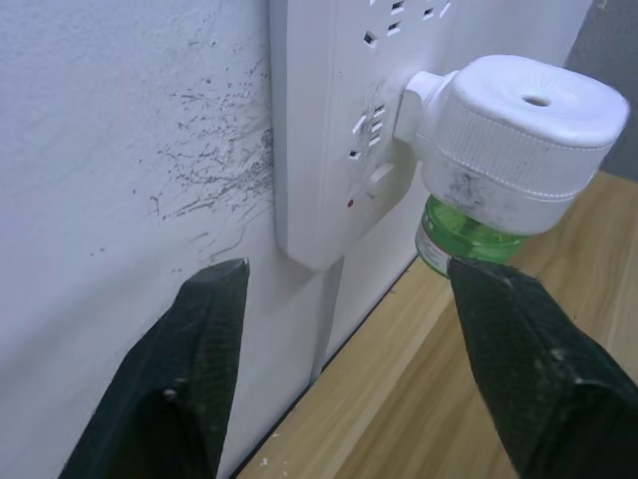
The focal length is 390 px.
Q: Between pixel (x=509, y=454) and pixel (x=20, y=229), how far is it? Report lengths in inches. Answer in a sentence.
A: They're about 4.5 inches apart.
Q: I'd like the distance from the camera to pixel (x=483, y=94). Report lengths in inches. Answer in a sentence.
A: I'd say 4.7 inches.
Q: Check whether the distance from the camera to pixel (x=474, y=194) exceeds 10 inches.
A: No.
Q: What depth would a depth sensor at the camera report for pixel (x=393, y=445)? Report lengths in inches. Tell me briefly.
A: About 11.6 inches from the camera.
Q: what is distance of pixel (x=520, y=346) to the camera
Report lengths in inches. Tell me briefly.
A: Roughly 2.6 inches from the viewpoint.
